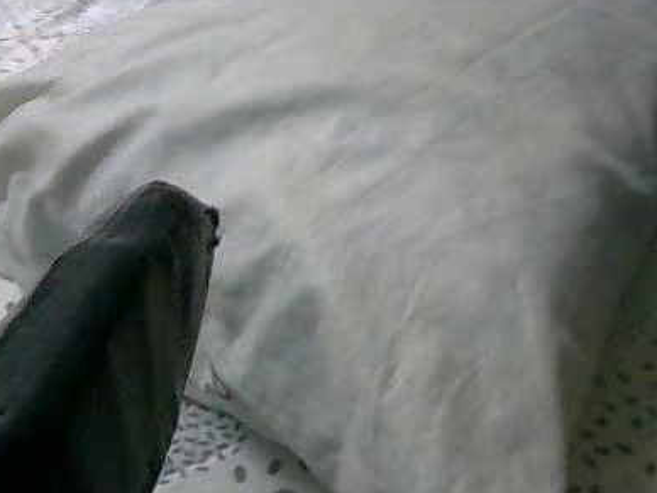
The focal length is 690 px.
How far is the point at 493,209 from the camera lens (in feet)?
0.84

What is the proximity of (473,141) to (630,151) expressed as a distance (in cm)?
10.6

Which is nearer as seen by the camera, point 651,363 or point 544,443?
point 544,443

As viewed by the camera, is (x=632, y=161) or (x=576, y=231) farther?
(x=632, y=161)

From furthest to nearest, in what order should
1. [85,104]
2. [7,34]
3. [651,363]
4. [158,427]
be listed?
[7,34]
[651,363]
[85,104]
[158,427]

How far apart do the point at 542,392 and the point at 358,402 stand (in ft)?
0.20

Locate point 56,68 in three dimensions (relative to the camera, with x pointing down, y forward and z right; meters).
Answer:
(-0.089, 0.353, -0.134)

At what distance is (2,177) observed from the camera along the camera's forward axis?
34.5 cm

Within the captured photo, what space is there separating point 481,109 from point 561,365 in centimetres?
11.6

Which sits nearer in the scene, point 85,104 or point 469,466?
point 469,466

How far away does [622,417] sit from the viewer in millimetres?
369

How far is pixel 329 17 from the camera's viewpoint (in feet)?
1.08

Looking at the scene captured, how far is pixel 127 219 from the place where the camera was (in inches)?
3.43

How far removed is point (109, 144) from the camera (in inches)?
12.00

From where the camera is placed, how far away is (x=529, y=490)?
0.22 meters

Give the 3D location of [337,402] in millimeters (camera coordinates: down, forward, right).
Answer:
(51, 237, 4)

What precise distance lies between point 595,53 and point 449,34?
93 mm

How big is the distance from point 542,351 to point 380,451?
0.06 meters

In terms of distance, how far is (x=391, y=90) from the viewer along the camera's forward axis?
290 millimetres

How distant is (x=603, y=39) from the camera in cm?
37.7

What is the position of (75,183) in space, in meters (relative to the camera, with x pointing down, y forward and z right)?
(-0.028, 0.312, -0.109)

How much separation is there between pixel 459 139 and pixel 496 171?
21 mm

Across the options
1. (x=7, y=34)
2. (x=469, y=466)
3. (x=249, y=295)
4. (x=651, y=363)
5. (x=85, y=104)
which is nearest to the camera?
(x=469, y=466)
